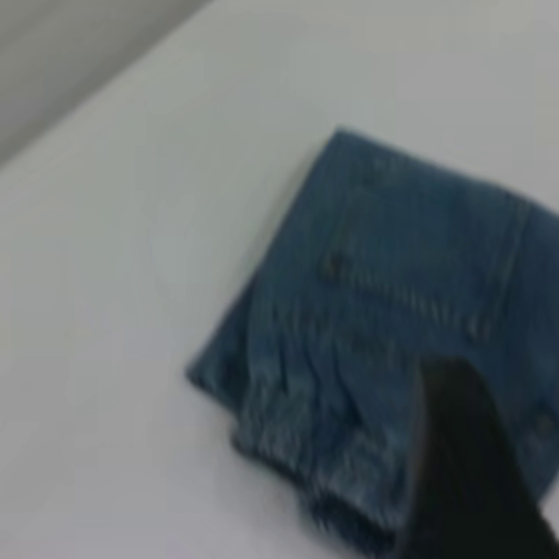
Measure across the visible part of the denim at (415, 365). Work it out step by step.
Physical size ~ 26.5 cm
Endpoints: (319, 525), (519, 196)
Size in the image = sqrt((519 - 319)**2 + (525 - 196)**2) = 385 px
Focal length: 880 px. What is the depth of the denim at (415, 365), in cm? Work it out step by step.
Depth = focal length * physical size / size in the image = 880 * 26.5 / 385 = 60.6 cm
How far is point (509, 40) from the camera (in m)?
0.778
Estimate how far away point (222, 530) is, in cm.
56.7
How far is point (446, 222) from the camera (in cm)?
62.1
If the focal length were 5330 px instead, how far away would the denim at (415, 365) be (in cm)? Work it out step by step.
Depth = focal length * physical size / size in the image = 5330 * 26.5 / 385 = 366.9 cm
